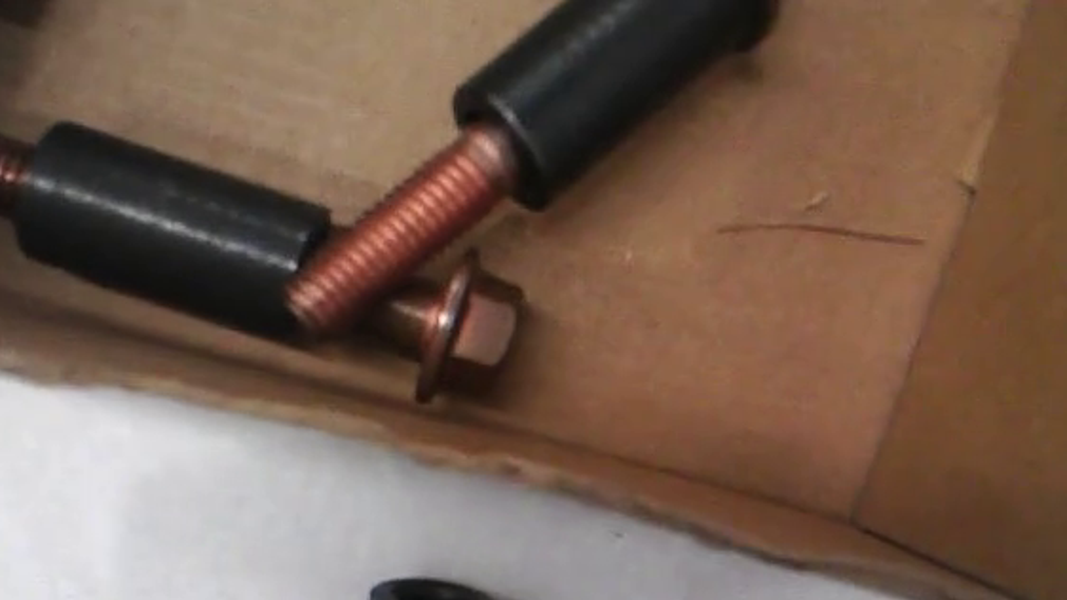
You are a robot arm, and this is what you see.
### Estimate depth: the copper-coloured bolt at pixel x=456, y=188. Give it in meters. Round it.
About 0.12 meters

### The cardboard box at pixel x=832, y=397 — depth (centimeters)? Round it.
About 14 centimeters

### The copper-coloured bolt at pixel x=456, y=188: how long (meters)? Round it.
About 0.03 meters

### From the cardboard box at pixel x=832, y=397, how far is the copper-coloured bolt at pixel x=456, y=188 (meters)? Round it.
About 0.07 meters

